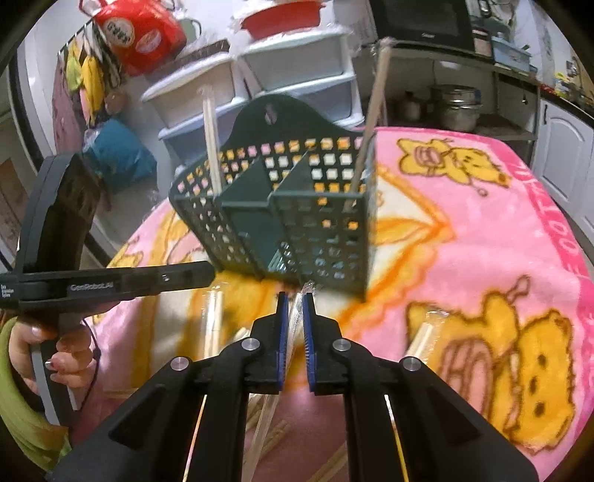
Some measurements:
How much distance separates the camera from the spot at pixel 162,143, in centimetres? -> Around 90.7 cm.
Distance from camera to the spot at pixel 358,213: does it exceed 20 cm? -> No.
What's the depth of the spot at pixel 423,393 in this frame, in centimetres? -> Around 4.8 cm.
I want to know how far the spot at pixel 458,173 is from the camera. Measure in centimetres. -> Around 27.9 cm.
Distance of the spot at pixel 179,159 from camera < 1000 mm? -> Yes.
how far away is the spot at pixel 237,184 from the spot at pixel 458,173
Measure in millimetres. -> Around 327 mm.
